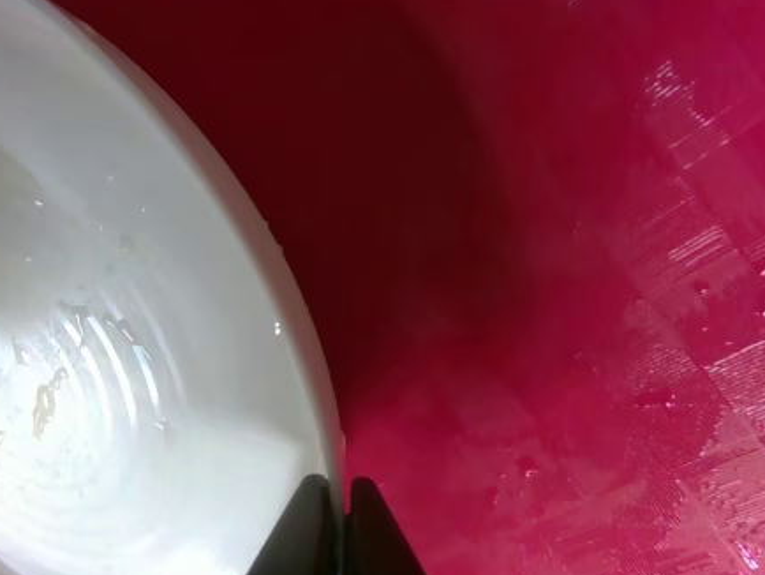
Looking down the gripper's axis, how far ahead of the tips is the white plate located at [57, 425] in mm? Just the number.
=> 41
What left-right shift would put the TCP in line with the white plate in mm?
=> 68 to the left
